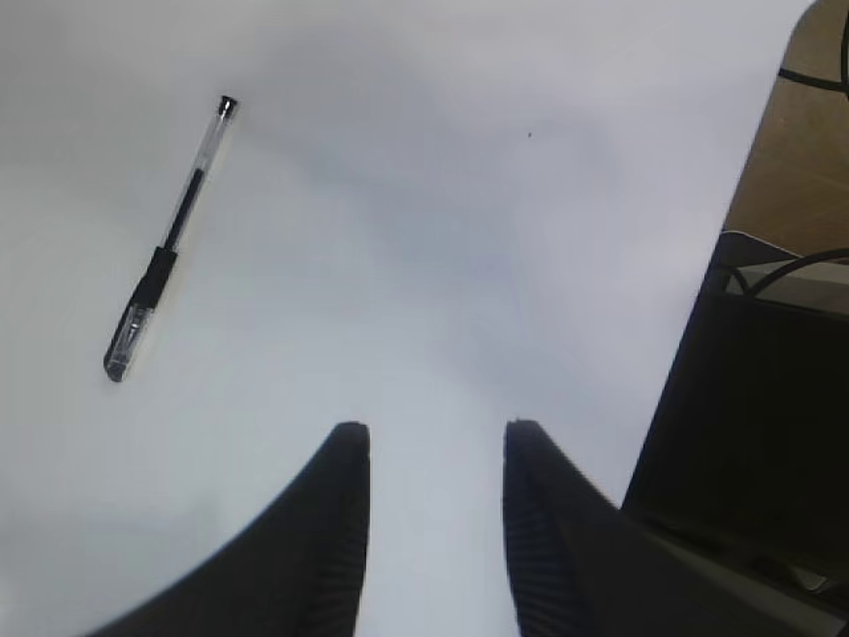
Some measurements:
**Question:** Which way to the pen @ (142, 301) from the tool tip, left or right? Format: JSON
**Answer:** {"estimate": "left"}

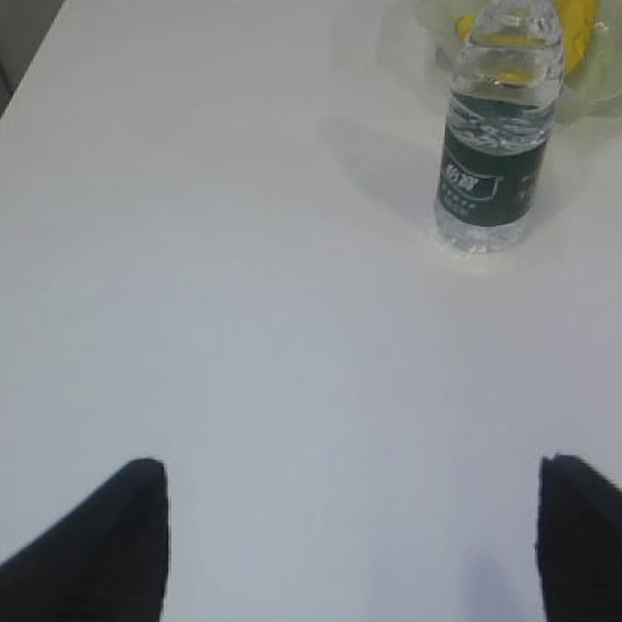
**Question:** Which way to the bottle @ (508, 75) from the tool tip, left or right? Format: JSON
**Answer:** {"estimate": "right"}

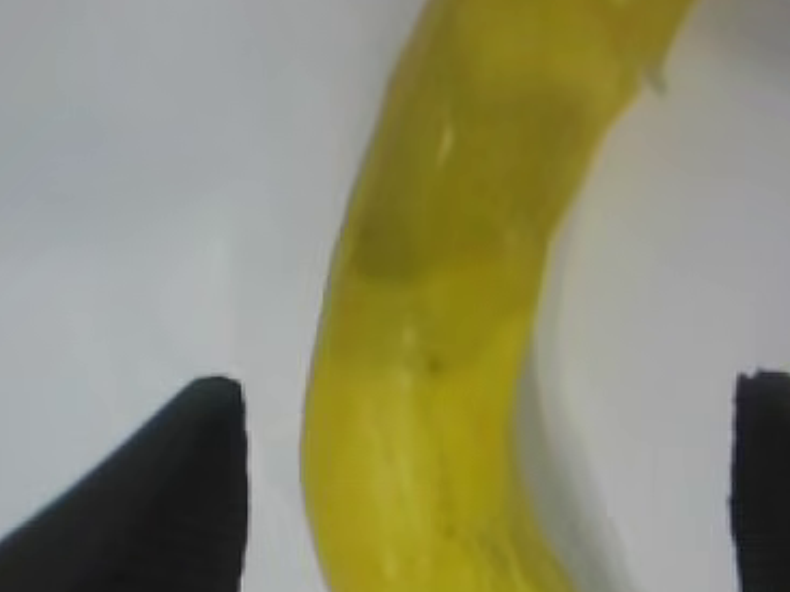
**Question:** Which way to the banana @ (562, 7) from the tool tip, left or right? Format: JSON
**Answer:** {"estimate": "right"}

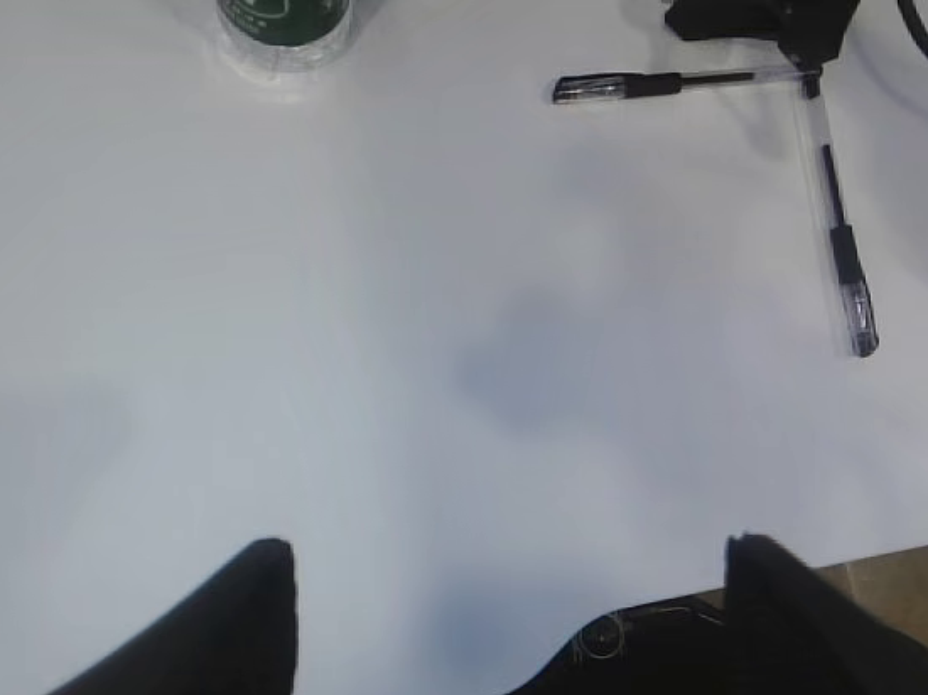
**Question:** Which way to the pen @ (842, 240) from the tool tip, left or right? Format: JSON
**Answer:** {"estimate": "right"}

